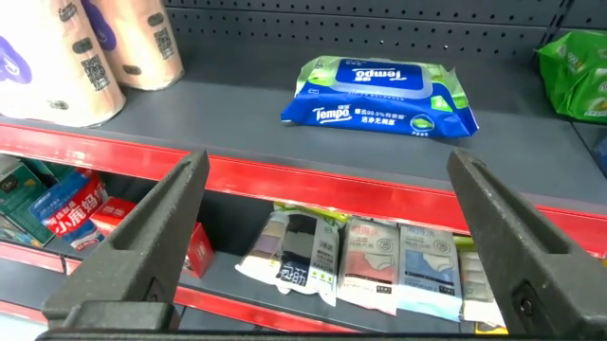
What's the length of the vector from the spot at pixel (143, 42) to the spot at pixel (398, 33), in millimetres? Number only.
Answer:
374
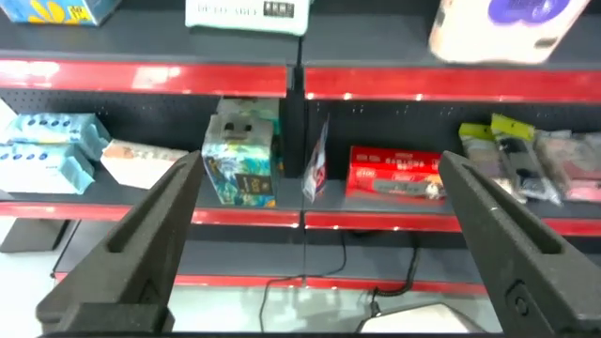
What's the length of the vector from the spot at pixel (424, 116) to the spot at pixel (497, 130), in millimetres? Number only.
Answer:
186
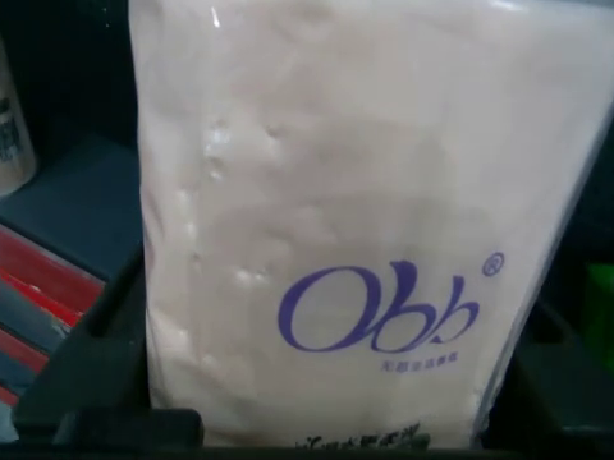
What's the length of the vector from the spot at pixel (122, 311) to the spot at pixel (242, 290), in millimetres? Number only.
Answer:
38
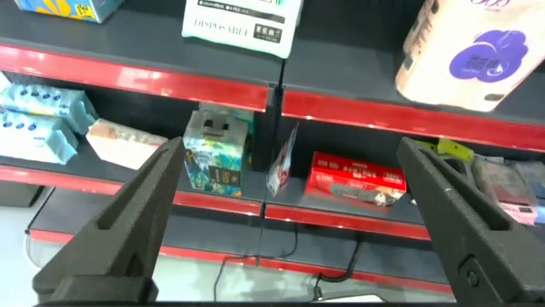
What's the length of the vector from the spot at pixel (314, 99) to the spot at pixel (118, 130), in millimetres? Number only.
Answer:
529
